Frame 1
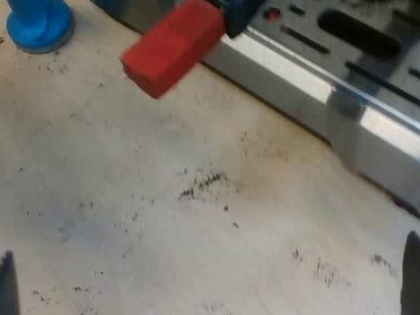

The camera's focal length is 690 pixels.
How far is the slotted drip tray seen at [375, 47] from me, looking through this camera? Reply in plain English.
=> Its depth is about 421 millimeters.
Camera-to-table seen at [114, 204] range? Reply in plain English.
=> That's 455 millimeters.
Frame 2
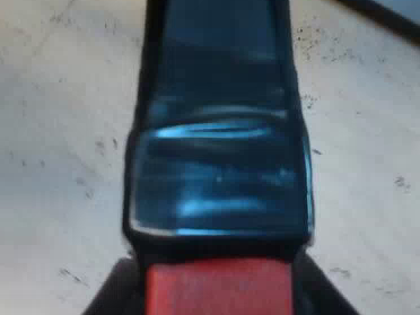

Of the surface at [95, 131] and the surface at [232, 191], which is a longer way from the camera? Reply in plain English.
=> the surface at [95, 131]
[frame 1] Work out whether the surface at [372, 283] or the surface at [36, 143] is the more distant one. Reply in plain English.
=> the surface at [36, 143]
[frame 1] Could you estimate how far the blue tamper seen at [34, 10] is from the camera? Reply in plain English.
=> Somewhere near 508 millimeters.
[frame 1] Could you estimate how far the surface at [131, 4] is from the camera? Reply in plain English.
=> Somewhere near 490 millimeters.
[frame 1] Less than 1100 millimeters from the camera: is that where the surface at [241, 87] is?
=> Yes
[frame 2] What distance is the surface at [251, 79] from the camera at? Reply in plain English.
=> 98 millimeters or so.
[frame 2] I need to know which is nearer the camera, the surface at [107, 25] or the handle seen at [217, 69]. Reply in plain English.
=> The closer one is the handle seen at [217, 69].
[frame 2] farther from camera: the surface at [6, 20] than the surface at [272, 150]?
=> Yes
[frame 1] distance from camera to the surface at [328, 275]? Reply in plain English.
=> 409 millimeters or so.
